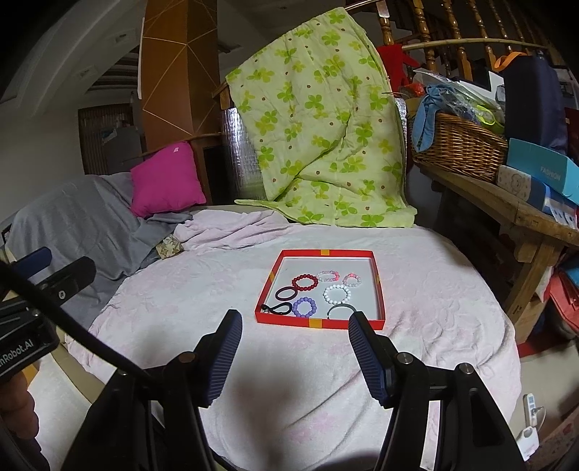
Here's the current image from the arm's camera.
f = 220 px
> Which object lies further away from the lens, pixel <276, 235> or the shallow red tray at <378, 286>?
pixel <276, 235>
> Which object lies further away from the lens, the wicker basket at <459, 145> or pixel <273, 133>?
pixel <273, 133>
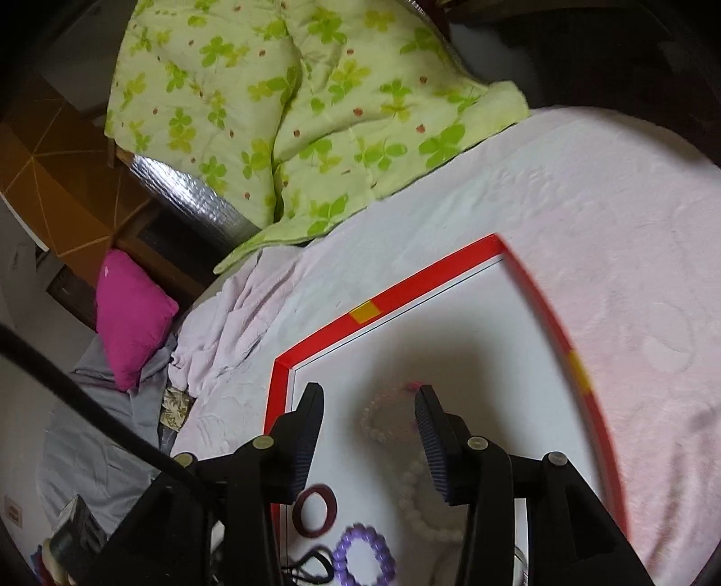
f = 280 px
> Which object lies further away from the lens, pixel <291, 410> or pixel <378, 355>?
pixel <291, 410>
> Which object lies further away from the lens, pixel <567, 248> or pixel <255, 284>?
pixel <255, 284>
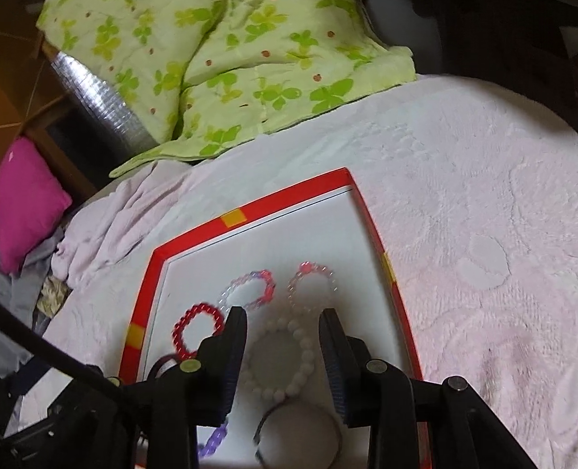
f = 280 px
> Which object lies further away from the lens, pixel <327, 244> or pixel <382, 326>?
pixel <327, 244>
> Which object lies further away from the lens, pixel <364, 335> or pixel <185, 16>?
pixel <185, 16>
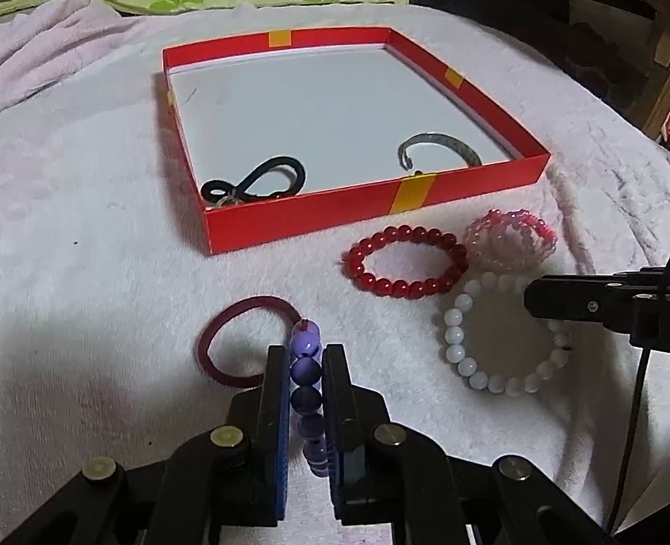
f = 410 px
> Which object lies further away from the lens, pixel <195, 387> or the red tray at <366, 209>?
the red tray at <366, 209>
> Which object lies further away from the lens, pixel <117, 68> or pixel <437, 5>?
pixel <437, 5>
